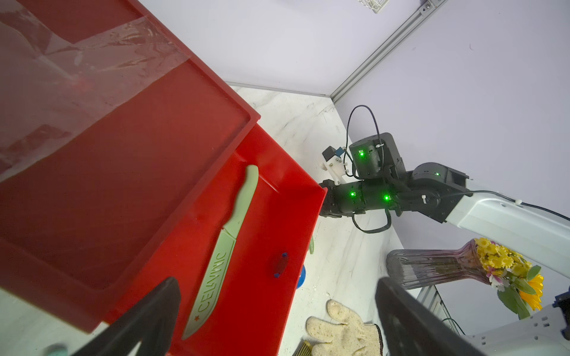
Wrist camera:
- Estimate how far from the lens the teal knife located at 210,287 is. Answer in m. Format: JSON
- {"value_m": 0.187}
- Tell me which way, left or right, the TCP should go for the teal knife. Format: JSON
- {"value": "left"}
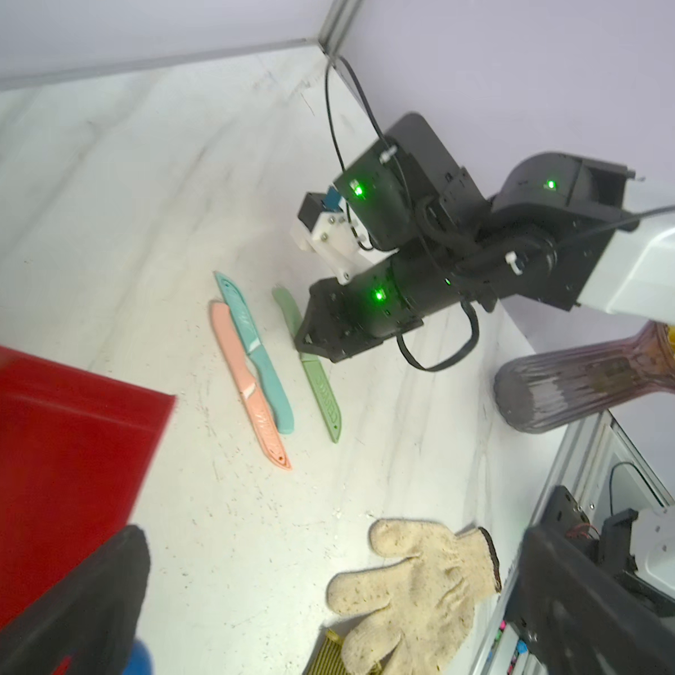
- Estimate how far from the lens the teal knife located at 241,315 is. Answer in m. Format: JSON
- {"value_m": 0.394}
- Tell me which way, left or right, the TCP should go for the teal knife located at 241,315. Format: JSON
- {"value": "left"}
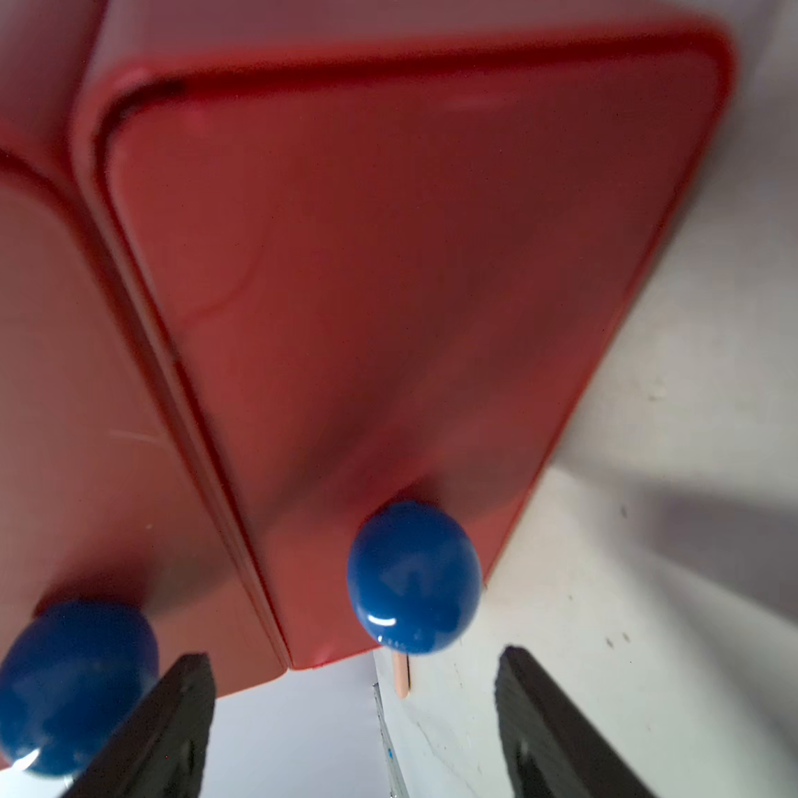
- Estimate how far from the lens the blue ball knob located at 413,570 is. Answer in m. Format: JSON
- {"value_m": 0.096}
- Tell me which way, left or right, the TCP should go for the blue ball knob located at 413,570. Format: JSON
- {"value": "right"}
